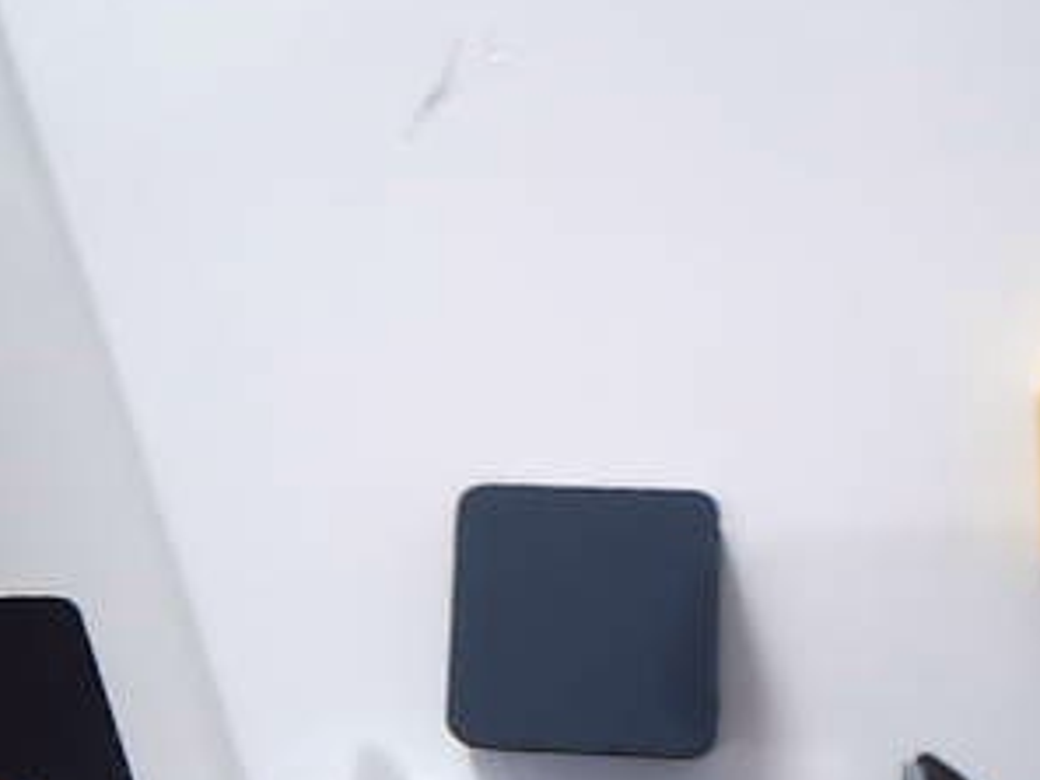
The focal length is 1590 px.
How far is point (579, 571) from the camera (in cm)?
19.1
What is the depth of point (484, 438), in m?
0.208
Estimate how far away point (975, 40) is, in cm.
20.9
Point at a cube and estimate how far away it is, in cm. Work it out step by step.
Pixel: (579, 585)
Edge pixels: (454, 618), (716, 624)
Size in pixels = √((716 - 454)² + (624 - 618)²) = 262 px
True size ≈ 3.1 cm
Depth = focal length · true size / size in pixels = 1590 · 3.1 / 262 = 18.8 cm
